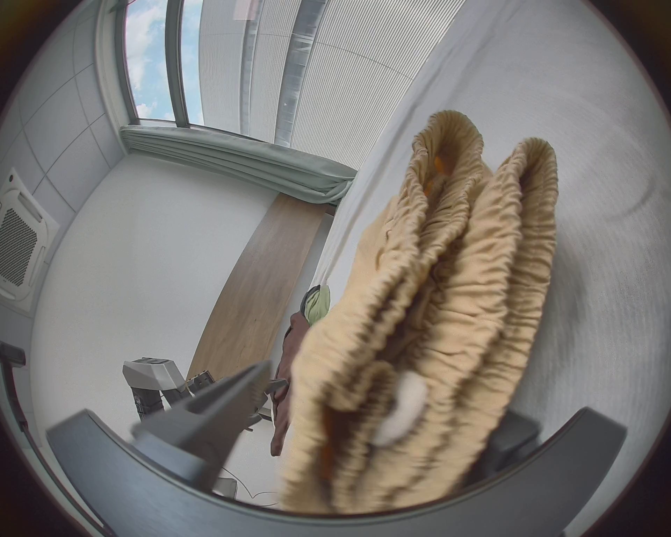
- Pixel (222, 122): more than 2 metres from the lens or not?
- nope
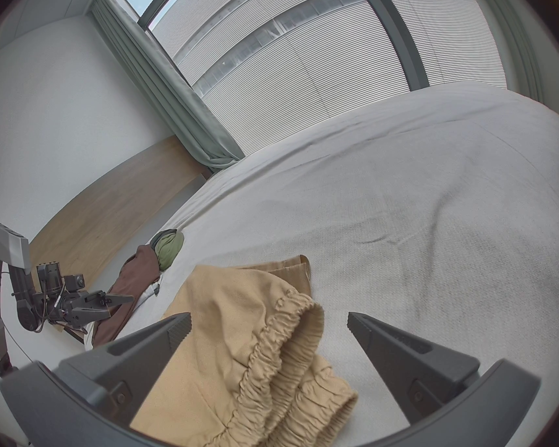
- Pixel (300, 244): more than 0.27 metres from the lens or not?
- nope
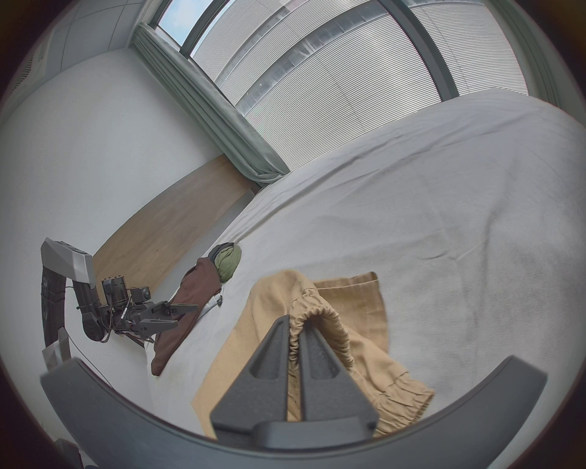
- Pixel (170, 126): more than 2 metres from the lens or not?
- nope
